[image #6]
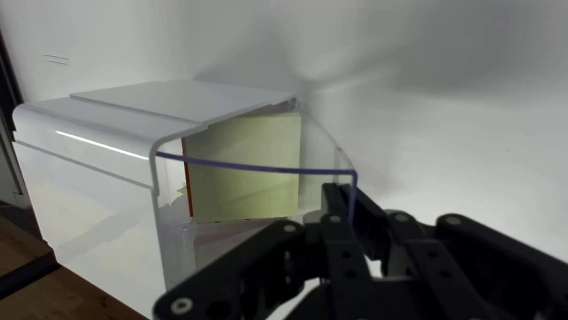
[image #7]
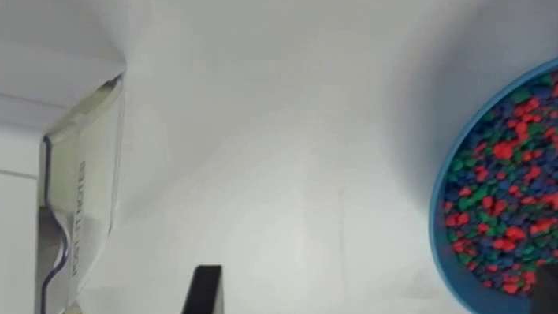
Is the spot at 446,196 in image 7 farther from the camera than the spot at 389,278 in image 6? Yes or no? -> yes
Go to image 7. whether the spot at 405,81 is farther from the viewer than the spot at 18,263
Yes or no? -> yes
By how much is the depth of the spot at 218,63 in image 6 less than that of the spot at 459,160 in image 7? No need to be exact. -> 6cm
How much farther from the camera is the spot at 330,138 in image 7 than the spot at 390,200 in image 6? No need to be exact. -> 13cm
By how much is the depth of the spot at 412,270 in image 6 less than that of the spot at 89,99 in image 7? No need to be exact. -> 21cm
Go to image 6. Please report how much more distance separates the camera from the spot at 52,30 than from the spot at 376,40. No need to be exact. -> 17cm
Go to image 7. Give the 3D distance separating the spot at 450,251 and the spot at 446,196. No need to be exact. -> 3cm
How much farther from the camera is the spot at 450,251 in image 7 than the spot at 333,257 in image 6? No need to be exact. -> 25cm
